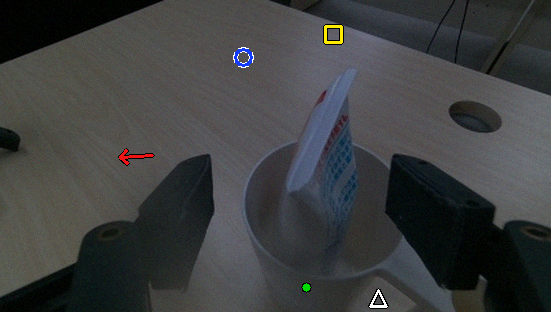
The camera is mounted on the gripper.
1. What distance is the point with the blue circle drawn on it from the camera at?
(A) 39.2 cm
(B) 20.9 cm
(A)
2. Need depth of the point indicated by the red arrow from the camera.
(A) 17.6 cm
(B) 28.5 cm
(B)
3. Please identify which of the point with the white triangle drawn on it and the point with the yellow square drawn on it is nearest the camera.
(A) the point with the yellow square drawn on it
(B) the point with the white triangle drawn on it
(B)
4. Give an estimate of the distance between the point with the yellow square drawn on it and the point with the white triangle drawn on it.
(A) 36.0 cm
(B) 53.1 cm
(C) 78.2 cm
(A)
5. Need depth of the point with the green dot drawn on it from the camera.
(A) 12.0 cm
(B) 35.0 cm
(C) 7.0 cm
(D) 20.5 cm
(A)
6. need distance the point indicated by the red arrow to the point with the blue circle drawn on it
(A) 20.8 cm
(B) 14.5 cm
(A)
